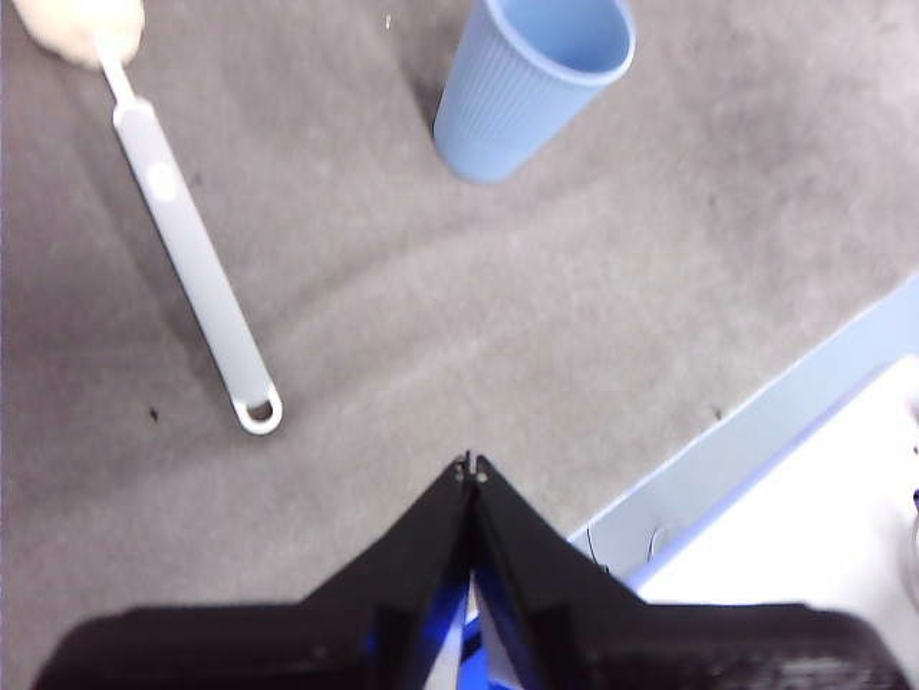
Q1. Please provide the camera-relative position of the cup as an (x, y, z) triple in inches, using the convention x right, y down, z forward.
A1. (1.1, -5.1, 11.7)

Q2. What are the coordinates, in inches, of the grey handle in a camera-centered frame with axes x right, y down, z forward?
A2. (-5.9, -3.6, 12.1)

